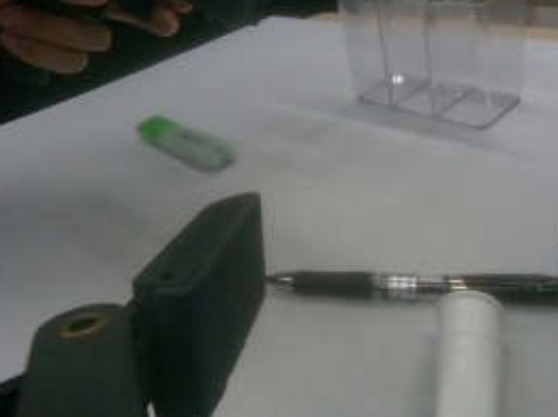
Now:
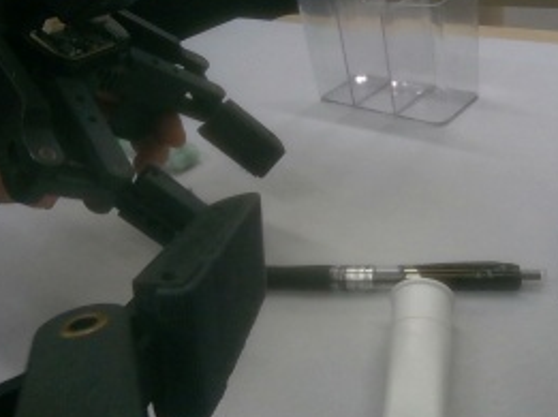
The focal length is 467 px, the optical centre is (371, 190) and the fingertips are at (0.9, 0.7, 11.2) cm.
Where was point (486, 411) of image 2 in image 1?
out of view
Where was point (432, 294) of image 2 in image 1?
[482, 308]
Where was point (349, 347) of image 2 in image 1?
[392, 359]
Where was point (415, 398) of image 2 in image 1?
out of view
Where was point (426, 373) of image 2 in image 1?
[479, 393]
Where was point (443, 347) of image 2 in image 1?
[494, 365]
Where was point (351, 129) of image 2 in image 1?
[388, 131]
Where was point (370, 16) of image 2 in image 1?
[412, 15]
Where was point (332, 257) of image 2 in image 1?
[371, 264]
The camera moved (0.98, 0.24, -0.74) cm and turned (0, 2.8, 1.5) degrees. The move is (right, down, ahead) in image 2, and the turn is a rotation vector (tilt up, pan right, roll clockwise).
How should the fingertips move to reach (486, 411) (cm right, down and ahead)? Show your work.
Match in image 1: out of view, so can't triangulate
Depth ~ 16.6 cm
Right of the camera = (x - centre x) * depth / focal length = (486 - 371) * 16.6 / 467 = 4.1 cm
Down from the camera = (y - centre y) * depth / focal length = (411 - 190) * 16.6 / 467 = 7.9 cm
From the fingertips = (right, down, depth) - fingertips = (4.1, 7.9, 16.6) - (0.9, 0.7, 11.2) = (3.2, 7.2, 5.4) cm
Between the fingers? no
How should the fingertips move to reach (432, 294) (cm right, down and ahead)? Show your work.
Match in image 1: (482, 308)
Lens distortion: small
Corrected for the turn = (482, 308) rotated by (0, -2.8, -1.5) degrees = (461, 304)
Disparity in x = 461 - 432 = 29 px
Pixels from centre = 461 - 371 = 90 px
Depth = (focal length * move right - pixels from centre * move ahead) / disparity = (467 * 0.98 - 90 * (-0.74)) / 29 = (457.66 - (-66.6)) / 29 = 524.26 / 29 = 18.1 cm
Right of the camera = (x - centre x) * depth / focal length = (432 - 371) * 18.1 / 467 = 2.4 cm
Down from the camera = (y - centre y) * depth / focal length = (294 - 190) * 18.1 / 467 = 4.0 cm
From the fingertips = (right, down, depth) - fingertips = (2.4, 4.0, 18.1) - (0.9, 0.7, 11.2) = (1.5, 3.3, 6.9) cm
Between the fingers? no
